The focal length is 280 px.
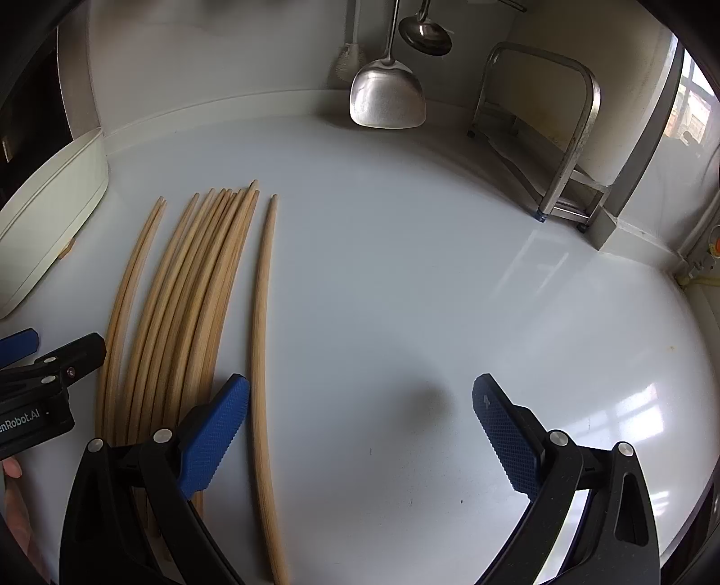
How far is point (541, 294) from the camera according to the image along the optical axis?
0.165 meters

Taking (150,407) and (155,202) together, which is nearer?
(150,407)

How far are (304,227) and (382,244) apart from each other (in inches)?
2.12

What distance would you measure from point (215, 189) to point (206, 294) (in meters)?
0.127

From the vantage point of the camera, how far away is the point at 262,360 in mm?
122

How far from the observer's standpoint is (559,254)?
0.195 metres

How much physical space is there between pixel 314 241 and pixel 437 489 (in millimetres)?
155

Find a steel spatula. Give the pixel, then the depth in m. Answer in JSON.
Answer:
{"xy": [387, 99], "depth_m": 0.260}

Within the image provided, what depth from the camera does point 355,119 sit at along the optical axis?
0.278 m

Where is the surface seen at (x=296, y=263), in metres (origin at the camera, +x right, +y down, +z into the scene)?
(-0.038, -0.026, 0.161)

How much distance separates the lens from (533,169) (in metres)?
0.246

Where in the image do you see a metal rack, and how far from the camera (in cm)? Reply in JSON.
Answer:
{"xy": [548, 135], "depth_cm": 20.6}

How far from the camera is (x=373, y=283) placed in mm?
157

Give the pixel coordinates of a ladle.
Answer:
[425,33]

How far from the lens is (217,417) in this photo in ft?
0.270

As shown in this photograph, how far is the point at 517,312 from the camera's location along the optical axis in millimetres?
155

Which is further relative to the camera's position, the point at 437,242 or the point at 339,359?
the point at 437,242

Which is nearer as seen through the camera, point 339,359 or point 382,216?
point 339,359

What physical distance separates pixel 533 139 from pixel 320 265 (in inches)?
14.28

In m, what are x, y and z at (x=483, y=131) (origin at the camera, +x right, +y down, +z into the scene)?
(0.169, -0.241, 0.299)
